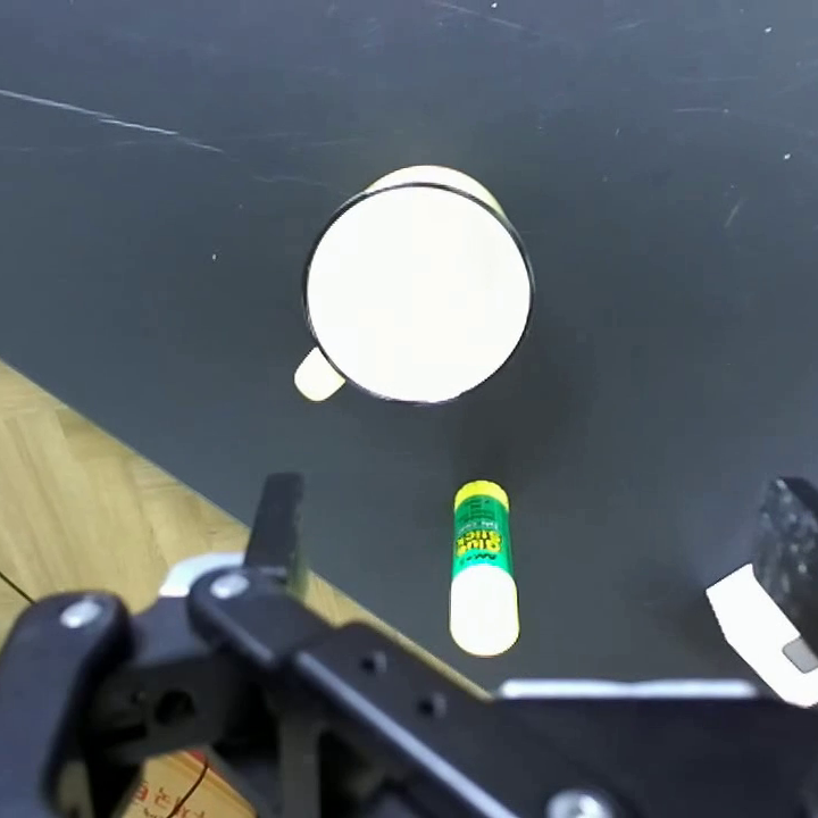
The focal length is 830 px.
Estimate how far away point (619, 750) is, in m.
0.09
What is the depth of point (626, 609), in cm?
49.6
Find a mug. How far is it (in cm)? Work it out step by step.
Pixel: (418, 270)
Edge pixels: (303, 281), (532, 287)
Span in the image = √((532 − 303)² + (287 − 281)²) = 229 px
Real span ≈ 9.2 cm
Distance = focal length × real span ÷ span in the image = 830 × 9.2 ÷ 229 = 33.3 cm
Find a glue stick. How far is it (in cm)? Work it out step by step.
Pixel: (484, 589)
Edge pixels: (453, 568), (510, 568)
Span in the image = 510 − 453 = 57 px
Real span ≈ 2.7 cm
Distance = focal length × real span ÷ span in the image = 830 × 2.7 ÷ 57 = 39.3 cm
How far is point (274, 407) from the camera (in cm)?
46.1
